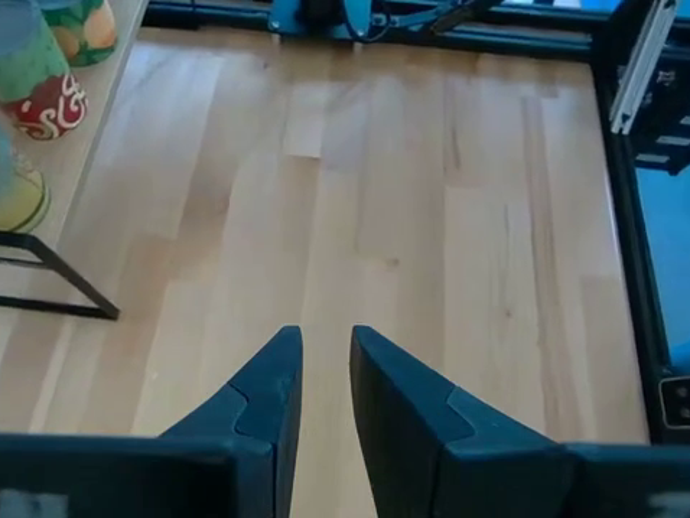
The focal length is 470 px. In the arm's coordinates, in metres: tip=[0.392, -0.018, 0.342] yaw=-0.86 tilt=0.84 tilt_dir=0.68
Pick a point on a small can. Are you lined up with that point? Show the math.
Small can: pixel (71, 26)
Where the gripper would land if it went straight down: (281, 468)
Offset right in the image ~ -0.170 m
Offset up in the image ~ 0.301 m
Image right, in the arm's axes = (cos(yaw), sin(yaw)) = (cos(-0.86), sin(-0.86)) = (0.652, -0.758)
Image up, in the arm's axes = (-sin(yaw), cos(yaw)) = (0.758, 0.652)
Move = offset right * image right + offset up * image up = -0.170 * (0.652, -0.758) + 0.301 * (0.758, 0.652) = (0.117, 0.325) m
New position = tip + move = (0.392, -0.018) + (0.117, 0.325) = (0.509, 0.307) m
Distance to move = sqrt(0.117**2 + 0.325**2) = 0.345 m
Lined up (within 0.02 m)? 0.345 >= 0.02, so no
